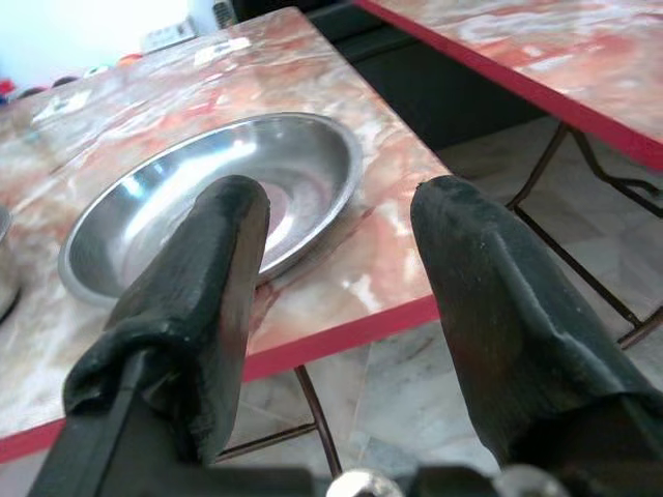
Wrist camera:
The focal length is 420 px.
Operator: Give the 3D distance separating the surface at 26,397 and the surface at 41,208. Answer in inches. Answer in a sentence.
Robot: The segment joining the surface at 26,397 and the surface at 41,208 has a length of 9.8 in.
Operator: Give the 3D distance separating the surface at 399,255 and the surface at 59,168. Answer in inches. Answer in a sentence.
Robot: The segment joining the surface at 399,255 and the surface at 59,168 has a length of 17.4 in.
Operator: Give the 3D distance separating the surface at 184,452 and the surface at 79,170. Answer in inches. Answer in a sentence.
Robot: The segment joining the surface at 184,452 and the surface at 79,170 has a length of 18.8 in.
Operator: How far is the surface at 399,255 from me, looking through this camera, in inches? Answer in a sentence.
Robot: The estimated depth of the surface at 399,255 from the camera is 8.8 in.
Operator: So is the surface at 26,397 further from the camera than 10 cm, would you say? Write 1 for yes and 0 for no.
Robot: 1
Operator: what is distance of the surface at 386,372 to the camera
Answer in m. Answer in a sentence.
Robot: The surface at 386,372 lies at roughly 1.004 m from the camera.
